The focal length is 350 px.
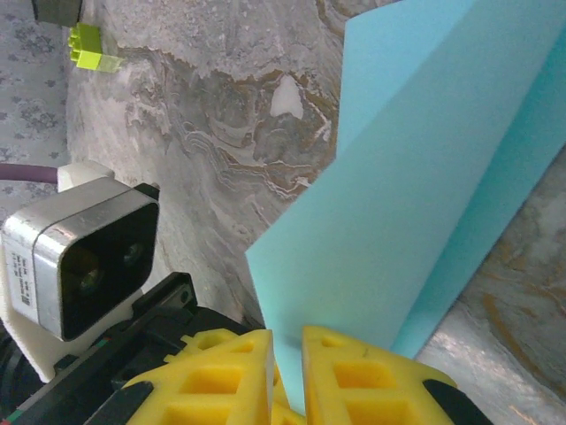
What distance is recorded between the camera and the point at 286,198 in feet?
0.506

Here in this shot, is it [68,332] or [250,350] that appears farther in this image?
[68,332]

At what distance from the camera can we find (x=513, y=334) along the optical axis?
0.090 metres

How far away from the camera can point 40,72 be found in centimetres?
53.7

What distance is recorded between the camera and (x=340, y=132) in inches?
5.03

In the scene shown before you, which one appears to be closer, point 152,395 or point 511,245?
point 152,395

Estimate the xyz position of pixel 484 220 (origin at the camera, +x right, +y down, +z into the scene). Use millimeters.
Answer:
(51, 2, 88)

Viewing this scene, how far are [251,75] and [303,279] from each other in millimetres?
115

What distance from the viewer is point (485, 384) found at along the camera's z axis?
96 millimetres

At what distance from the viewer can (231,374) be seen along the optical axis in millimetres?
70

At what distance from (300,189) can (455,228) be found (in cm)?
7.1

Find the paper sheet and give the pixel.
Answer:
[416, 177]

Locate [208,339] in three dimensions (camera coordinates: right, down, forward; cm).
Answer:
(-3.1, 5.2, 14.2)

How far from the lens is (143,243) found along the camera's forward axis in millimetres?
128

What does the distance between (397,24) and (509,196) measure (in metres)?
0.061

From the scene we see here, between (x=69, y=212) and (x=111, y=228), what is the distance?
13mm

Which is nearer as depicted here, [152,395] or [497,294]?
[152,395]

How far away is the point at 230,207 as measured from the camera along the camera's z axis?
19.1 centimetres
